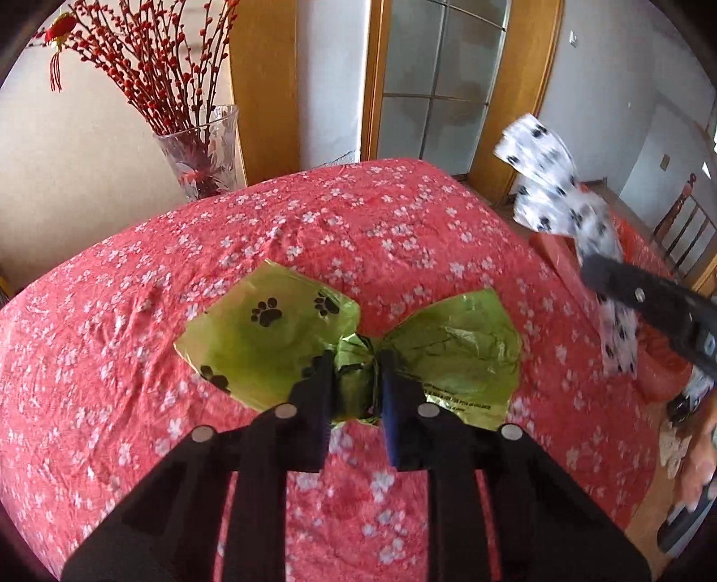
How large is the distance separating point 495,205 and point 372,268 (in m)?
1.615

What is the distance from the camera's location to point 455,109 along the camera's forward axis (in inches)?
44.82

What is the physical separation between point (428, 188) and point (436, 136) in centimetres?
128.5

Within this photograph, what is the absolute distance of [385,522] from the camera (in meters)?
0.084

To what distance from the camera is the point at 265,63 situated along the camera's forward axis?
1.480 ft

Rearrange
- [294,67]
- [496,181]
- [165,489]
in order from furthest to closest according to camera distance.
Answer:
1. [496,181]
2. [294,67]
3. [165,489]

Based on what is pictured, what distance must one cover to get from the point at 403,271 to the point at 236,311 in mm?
101

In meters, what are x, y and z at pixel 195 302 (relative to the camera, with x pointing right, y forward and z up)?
(-0.097, 0.146, -0.006)

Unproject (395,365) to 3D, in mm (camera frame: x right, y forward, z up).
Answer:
(16, 106, -29)

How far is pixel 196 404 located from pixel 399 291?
127 millimetres

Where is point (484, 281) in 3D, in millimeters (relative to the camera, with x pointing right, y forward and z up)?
(85, 169, 7)

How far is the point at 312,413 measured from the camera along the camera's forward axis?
0.259 feet

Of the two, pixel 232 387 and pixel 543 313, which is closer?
pixel 232 387

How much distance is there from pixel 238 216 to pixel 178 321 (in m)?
0.100

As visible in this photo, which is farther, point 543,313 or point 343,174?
point 343,174

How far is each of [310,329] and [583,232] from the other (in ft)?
0.492

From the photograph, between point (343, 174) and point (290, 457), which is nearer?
point (290, 457)

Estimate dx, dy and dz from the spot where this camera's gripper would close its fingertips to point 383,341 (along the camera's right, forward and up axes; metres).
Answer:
(0.013, -0.002, 0.012)

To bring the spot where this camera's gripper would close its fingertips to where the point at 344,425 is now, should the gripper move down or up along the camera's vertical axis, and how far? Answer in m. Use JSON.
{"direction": "down", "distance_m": 0.024}

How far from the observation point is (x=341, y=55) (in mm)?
523

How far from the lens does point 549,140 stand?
106 mm

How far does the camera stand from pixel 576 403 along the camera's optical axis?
0.115 meters

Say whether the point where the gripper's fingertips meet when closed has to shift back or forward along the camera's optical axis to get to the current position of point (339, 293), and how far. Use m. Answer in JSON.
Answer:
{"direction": "forward", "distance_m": 0.019}

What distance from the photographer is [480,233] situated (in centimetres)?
20.0

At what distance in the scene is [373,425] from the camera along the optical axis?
0.110 m

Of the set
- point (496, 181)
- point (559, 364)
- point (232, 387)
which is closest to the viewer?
point (232, 387)

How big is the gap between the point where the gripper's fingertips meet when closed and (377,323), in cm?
2.6
